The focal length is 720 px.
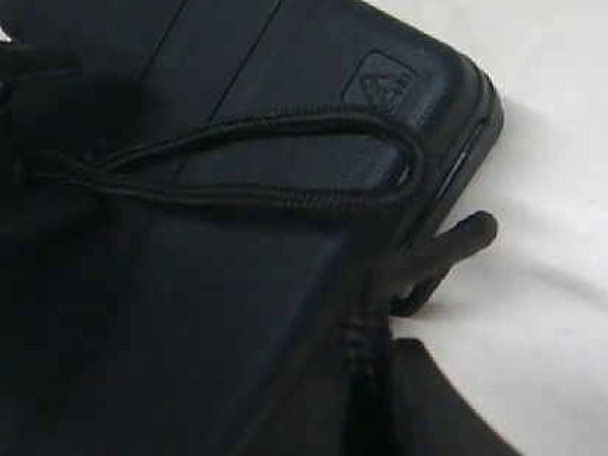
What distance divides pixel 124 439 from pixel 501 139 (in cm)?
17.0

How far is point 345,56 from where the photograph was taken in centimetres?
23.2

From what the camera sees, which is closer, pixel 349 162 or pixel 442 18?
pixel 349 162

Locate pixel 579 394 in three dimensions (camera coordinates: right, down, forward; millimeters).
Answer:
(91, 56, 238)

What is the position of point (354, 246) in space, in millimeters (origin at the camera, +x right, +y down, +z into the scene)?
(15, 6, 222)

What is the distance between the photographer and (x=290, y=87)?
23.9 cm

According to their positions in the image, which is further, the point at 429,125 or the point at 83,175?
the point at 83,175

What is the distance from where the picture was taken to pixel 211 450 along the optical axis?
235 mm

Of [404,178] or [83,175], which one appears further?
[83,175]

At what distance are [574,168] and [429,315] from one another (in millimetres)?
74

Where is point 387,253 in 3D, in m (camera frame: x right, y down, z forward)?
(0.027, 0.008, 0.230)

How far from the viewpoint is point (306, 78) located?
237mm

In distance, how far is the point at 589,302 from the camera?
0.24 metres

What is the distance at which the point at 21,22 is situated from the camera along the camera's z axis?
1.007 feet

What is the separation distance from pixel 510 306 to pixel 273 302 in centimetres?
8.6

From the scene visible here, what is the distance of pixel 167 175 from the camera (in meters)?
0.26

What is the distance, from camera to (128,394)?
25.1 centimetres

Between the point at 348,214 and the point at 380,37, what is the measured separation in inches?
2.27

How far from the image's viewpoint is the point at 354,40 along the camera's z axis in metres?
0.23

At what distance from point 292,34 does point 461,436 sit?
0.18m

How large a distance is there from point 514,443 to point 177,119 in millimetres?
161
